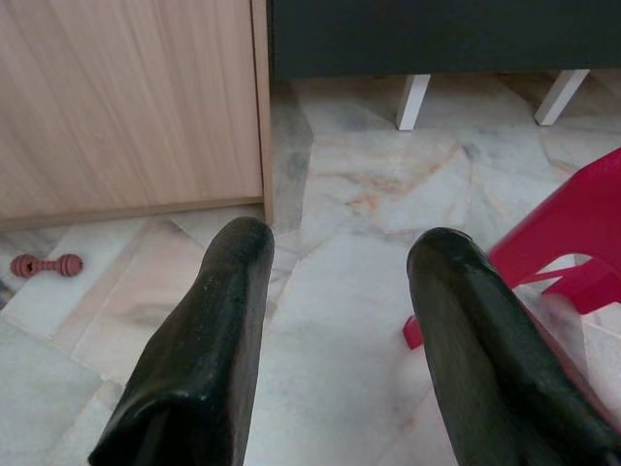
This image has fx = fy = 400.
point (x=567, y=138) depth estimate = 42.3 in
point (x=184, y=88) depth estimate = 21.0 in
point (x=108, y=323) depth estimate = 26.6 in
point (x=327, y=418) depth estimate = 24.1 in
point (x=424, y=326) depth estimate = 3.8 in
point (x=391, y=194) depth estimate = 35.4 in
